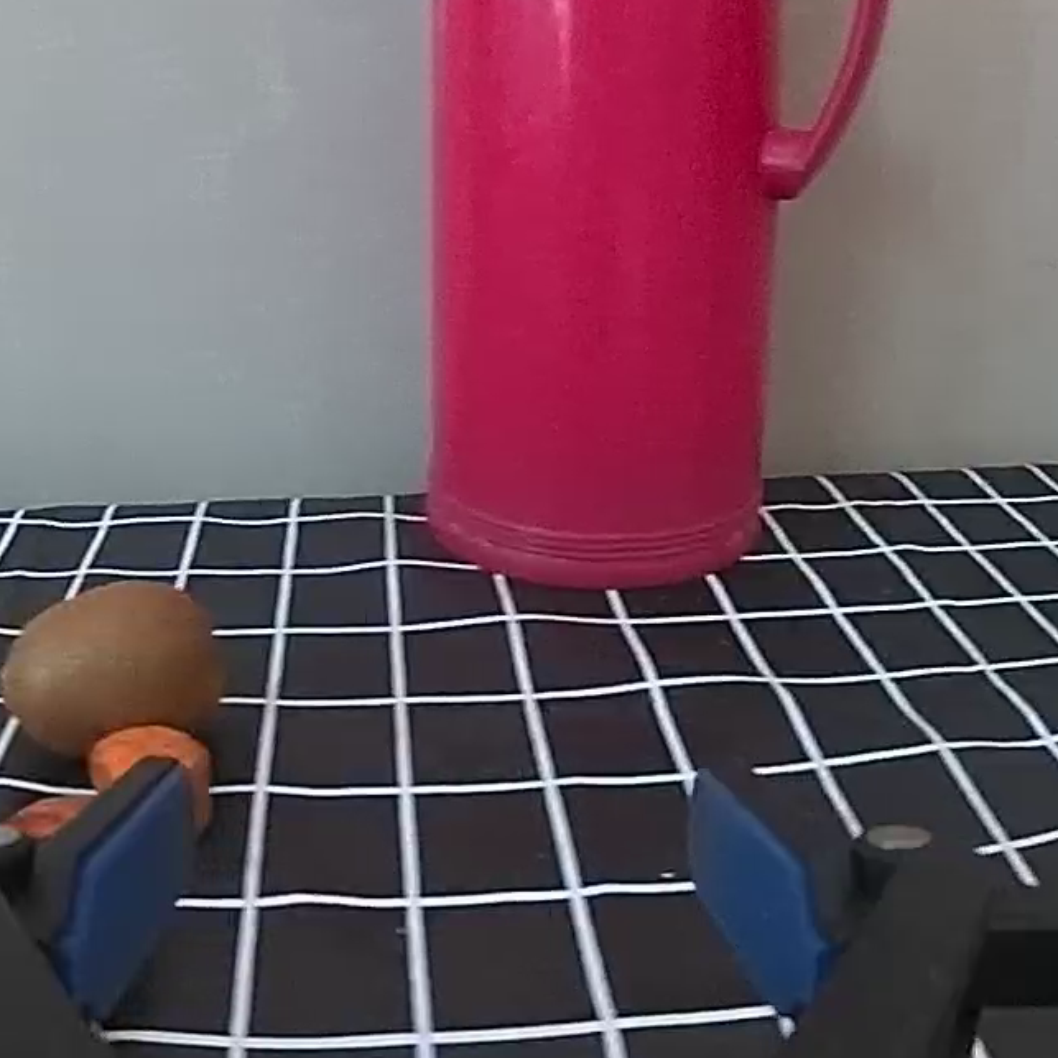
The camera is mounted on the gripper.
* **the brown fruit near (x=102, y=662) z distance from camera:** 12 in
